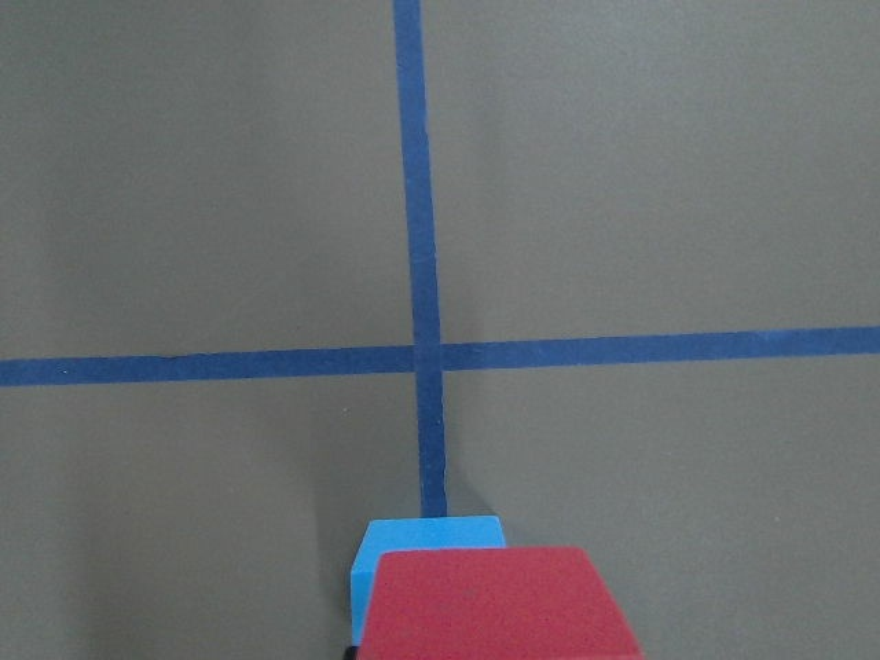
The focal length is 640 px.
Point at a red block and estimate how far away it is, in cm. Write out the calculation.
Position in the image: (502, 604)
Edges: (371, 603), (613, 603)
Size in the image = 613 − 371 = 242 px
Real size ≈ 5.1 cm
Distance from the camera = focal length × real size / size in the image = 640 × 5.1 / 242 = 13.5 cm
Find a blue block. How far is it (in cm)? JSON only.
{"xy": [475, 530], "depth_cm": 22.4}
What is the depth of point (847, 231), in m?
0.232
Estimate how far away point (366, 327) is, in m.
0.238
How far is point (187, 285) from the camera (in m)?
0.239
